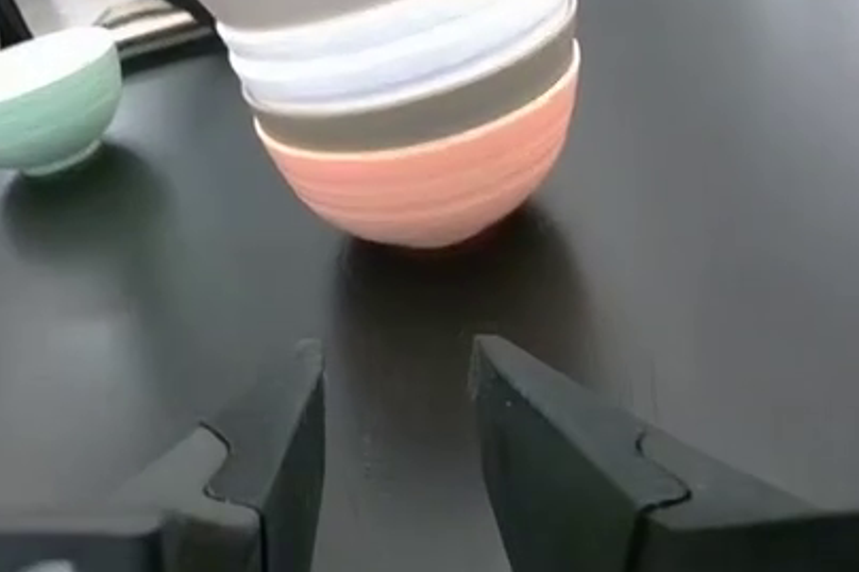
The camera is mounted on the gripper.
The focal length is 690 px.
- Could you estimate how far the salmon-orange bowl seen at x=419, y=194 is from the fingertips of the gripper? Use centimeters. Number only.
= 17.1
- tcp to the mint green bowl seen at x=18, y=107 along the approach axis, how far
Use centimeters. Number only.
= 37.7
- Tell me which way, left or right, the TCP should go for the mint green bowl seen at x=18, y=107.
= left
